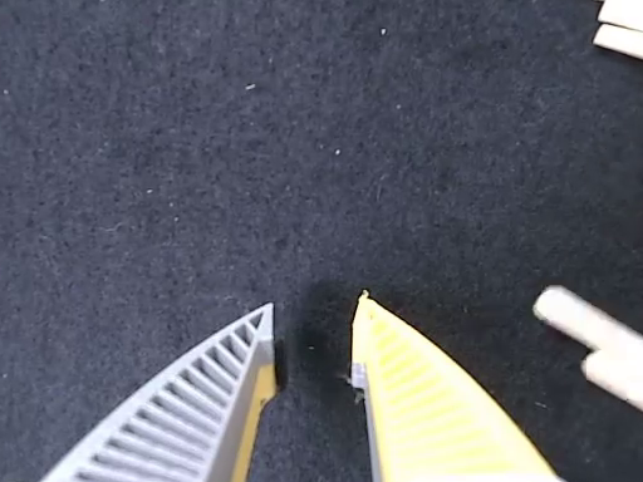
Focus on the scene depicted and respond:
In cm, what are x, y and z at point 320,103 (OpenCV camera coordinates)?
(0.0, -3.0, 12.3)

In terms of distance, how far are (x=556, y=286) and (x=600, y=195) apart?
0.066 feet

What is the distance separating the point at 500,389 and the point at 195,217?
0.246 feet

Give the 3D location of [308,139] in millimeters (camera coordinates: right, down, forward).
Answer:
(-3, -22, 124)

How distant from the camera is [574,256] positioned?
0.117 m

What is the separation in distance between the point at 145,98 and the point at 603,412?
0.118 meters

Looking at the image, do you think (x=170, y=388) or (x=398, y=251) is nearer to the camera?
(x=170, y=388)

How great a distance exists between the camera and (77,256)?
13.2cm

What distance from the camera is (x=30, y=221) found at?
13.3 centimetres

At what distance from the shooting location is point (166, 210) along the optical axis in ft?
0.421

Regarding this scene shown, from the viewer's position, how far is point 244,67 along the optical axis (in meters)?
0.125

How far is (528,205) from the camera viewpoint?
118 millimetres

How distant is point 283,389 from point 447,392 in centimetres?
4.2

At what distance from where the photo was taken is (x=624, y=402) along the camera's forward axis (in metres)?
0.116

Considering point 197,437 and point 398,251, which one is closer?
point 197,437

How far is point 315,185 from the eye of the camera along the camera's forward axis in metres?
0.124

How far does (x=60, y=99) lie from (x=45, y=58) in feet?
0.034

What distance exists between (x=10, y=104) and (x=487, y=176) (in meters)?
0.110

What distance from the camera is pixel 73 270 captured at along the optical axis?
0.132 meters

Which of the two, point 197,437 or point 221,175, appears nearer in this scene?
point 197,437

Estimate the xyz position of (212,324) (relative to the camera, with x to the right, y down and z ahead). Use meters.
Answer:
(-0.024, 0.019, 0.127)
